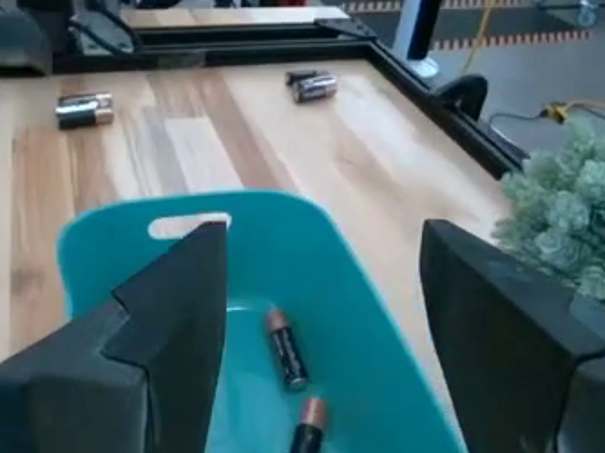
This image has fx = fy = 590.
Which of the silver-and-black AA battery located at (x=285, y=350) and the black-and-copper battery located at (x=80, y=115) is the more distant one from the gripper's fingertips?
(1) the black-and-copper battery
(2) the silver-and-black AA battery
(1)
Does the distance from the fingertips to the teal tray located at (x=294, y=269), in a straight line, come to at most 60 centimeters?
(1) Yes
(2) No
(1)
Is it more than 40 centimeters in a straight line from the gripper's fingertips to the Duracell battery located at (x=314, y=419)?
(1) Yes
(2) No
(2)
